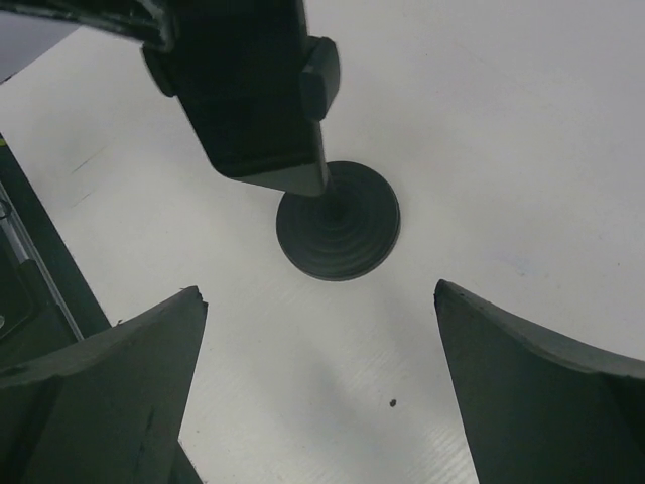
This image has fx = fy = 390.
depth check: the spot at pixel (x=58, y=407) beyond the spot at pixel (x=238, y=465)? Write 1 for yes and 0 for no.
0
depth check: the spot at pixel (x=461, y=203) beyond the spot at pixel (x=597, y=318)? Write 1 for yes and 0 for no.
1
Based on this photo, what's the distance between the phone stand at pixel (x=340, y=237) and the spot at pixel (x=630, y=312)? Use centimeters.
about 23.0 centimetres
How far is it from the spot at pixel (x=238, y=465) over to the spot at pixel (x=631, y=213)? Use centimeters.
about 37.4 centimetres
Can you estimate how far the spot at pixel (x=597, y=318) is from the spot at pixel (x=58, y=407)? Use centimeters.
about 34.2 centimetres
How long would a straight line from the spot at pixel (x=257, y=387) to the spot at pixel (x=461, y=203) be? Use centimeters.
about 23.4 centimetres
